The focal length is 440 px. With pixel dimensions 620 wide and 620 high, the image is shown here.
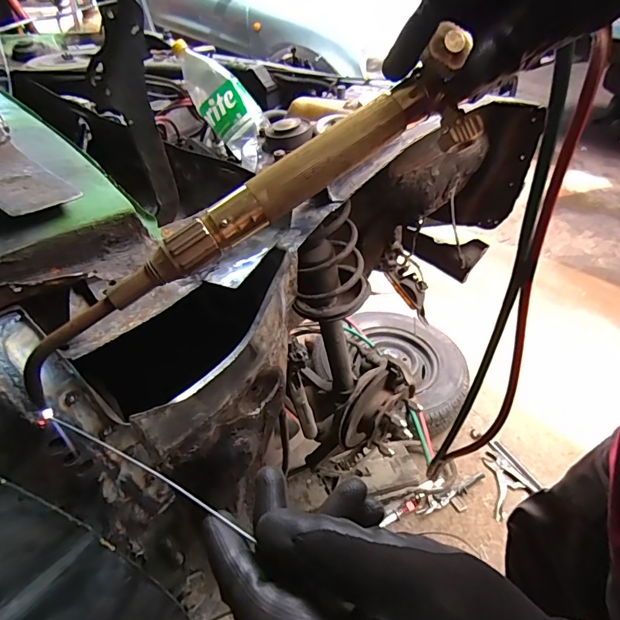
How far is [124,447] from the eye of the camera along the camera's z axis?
35.1cm

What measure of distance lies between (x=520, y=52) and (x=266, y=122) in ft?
2.364

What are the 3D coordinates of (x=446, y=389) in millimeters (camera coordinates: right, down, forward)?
(442, 258, 1414)

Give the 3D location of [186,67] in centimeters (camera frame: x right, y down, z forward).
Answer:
(-25.2, -49.5, 89.0)

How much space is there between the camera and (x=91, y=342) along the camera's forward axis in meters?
0.413

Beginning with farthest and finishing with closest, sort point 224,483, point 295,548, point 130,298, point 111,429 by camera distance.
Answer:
point 224,483
point 111,429
point 130,298
point 295,548

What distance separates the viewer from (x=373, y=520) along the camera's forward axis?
0.253 meters

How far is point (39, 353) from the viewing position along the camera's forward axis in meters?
0.239

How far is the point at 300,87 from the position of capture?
1.168 meters

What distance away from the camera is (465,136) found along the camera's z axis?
10.33 inches

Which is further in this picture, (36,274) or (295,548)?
(36,274)

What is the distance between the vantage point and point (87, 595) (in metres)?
0.274

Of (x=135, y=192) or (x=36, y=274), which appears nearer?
(x=36, y=274)

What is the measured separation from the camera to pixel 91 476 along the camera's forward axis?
332mm

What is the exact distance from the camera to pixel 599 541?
0.549 meters

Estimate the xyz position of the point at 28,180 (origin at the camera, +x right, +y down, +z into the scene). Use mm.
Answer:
(-201, -92, 310)

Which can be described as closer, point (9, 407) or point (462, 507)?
point (9, 407)

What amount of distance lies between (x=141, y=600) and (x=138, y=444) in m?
0.111

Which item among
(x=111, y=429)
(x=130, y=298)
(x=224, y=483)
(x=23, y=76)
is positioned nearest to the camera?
(x=130, y=298)

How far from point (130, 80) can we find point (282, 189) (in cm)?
15.4

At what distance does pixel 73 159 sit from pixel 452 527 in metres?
1.276

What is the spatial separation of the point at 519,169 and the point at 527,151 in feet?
0.122

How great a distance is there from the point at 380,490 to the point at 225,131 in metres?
0.978
